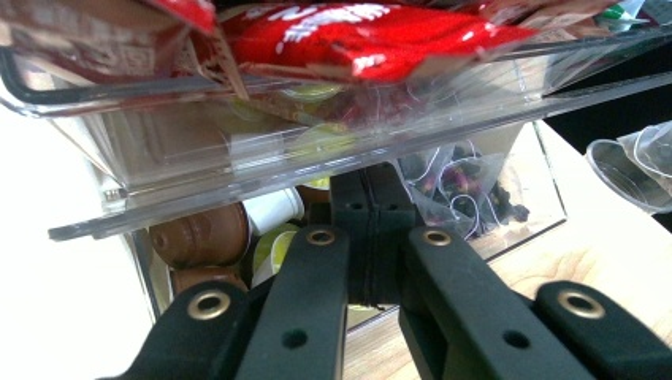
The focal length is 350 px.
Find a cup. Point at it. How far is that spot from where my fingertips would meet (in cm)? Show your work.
Where the fingertips would meet: at (351, 175), depth: about 10.8 cm
Cup: at (276, 208), depth: about 18.7 cm
Ahead = object depth - fingertip depth = 18.7 - 10.8 = 7.9 cm
Right of the fingertips: about -3.7 cm
Down from the fingertips: about 1.4 cm
Distance = sqrt(ahead^2 + right^2 + down^2) = sqrt(7.9^2 + (-3.7)^2 + 1.4^2) = 8.8 cm
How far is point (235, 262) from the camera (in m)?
0.180
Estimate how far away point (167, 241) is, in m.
0.161
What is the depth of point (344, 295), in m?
0.063
